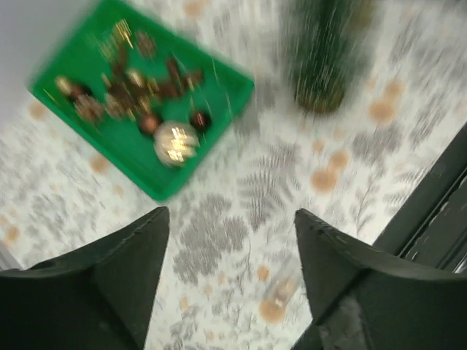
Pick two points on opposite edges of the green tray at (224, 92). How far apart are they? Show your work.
Physical size ≈ 24.0 cm
Edge pixels: (96, 148), (182, 38)
Apparent size = √((182 − 96)² + (148 − 38)²) = 140 px
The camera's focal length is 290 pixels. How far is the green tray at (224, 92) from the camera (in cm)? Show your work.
Distance from the camera = focal length × physical size / apparent size = 290 × 24.0 / 140 = 49.7 cm
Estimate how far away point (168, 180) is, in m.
0.503
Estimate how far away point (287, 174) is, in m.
0.465
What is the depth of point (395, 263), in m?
0.078
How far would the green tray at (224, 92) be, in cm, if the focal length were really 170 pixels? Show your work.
Distance from the camera = focal length × physical size / apparent size = 170 × 24.0 / 140 = 29.1 cm
